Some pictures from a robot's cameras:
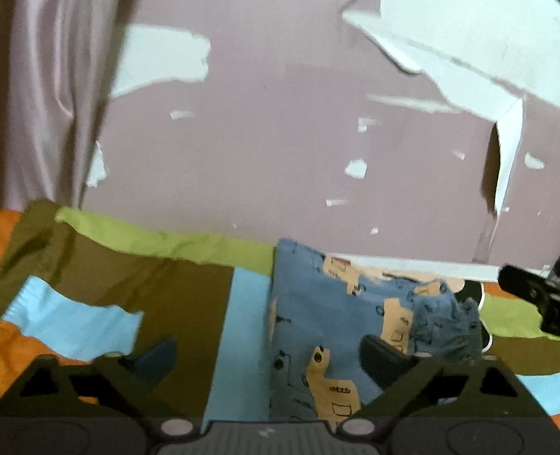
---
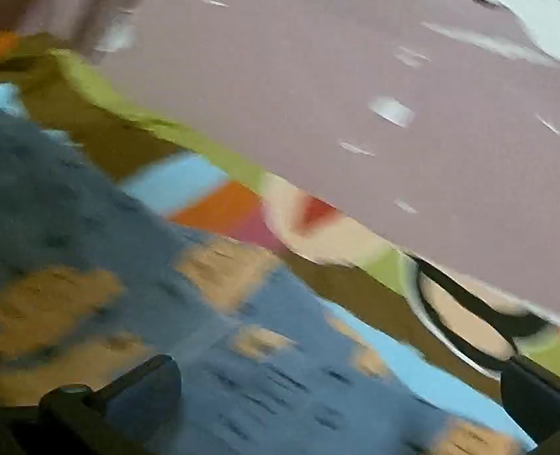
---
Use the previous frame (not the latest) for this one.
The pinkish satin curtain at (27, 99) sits 23 cm from the camera.
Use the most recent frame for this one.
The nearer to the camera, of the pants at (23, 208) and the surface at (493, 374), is the pants at (23, 208).
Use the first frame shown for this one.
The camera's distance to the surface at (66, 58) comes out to 23 cm.
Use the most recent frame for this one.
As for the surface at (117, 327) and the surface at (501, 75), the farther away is the surface at (501, 75).
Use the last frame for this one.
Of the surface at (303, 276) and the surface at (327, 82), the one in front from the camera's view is the surface at (303, 276).
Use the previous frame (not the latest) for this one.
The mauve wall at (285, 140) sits 36 cm from the camera.
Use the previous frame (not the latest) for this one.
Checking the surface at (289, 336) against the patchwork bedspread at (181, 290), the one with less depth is the surface at (289, 336).
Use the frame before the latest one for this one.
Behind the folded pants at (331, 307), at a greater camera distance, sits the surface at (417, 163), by 13 cm.
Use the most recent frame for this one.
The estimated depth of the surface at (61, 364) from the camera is 20 cm.
